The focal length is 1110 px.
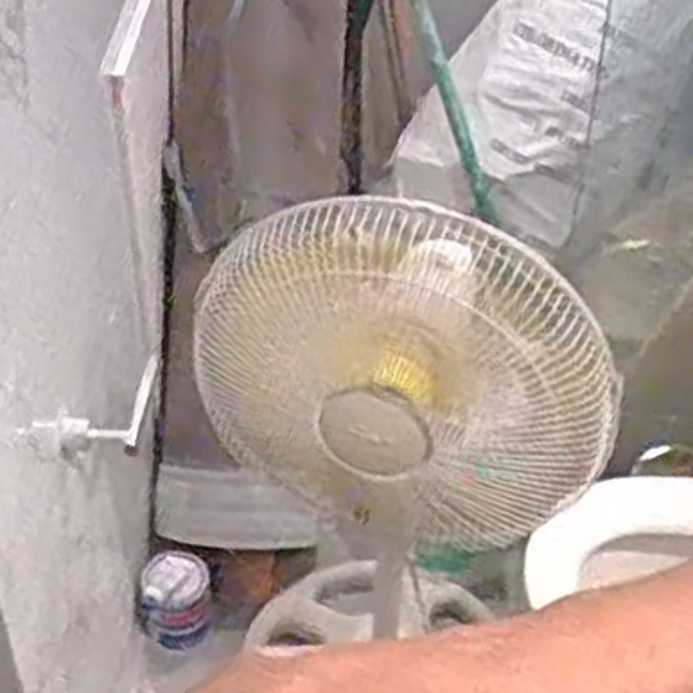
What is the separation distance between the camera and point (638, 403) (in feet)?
5.98

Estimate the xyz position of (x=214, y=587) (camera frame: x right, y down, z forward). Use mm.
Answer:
(-210, 383, 1770)

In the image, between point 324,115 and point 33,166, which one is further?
point 324,115

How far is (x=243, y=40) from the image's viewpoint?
69.94 inches

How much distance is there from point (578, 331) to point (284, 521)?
0.84 meters

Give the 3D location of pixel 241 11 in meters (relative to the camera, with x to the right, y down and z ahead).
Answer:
(-0.167, -0.535, 1.758)

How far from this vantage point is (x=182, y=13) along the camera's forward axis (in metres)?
1.72

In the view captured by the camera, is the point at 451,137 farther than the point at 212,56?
Yes

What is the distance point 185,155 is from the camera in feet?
5.84

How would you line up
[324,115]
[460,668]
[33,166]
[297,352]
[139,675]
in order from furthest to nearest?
[324,115] > [139,675] > [297,352] > [33,166] > [460,668]

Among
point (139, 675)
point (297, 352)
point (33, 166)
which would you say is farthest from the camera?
point (139, 675)

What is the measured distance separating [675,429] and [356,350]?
80.5 cm

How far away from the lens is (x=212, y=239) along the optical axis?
1.80 metres

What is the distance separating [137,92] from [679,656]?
146.8cm

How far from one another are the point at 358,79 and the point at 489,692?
200.1 centimetres

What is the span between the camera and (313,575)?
181.3 centimetres

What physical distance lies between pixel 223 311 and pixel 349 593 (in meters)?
0.74

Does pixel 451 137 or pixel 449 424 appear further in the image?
pixel 451 137

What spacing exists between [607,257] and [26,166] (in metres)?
1.10

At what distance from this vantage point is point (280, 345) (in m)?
1.23

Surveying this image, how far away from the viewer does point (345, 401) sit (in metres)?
1.10

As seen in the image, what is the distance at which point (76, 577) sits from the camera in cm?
138.7

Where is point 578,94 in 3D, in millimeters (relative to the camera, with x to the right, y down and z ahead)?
(394, -431, 1928)
